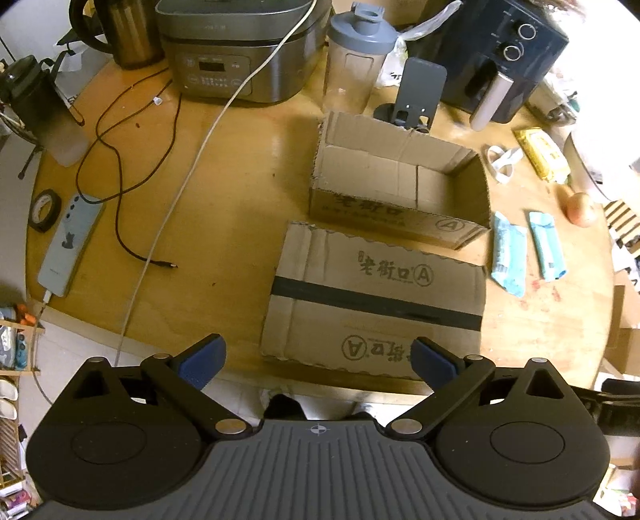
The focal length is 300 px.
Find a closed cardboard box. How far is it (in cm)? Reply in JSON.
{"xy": [376, 296], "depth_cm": 26.6}
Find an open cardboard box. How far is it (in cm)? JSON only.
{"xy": [400, 183], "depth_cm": 39.5}
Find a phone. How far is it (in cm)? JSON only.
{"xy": [66, 245], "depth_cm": 30.8}
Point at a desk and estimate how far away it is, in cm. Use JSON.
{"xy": [224, 207], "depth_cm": 35.9}
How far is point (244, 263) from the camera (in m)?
0.34
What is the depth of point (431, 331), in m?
0.26
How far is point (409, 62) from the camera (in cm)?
31.3
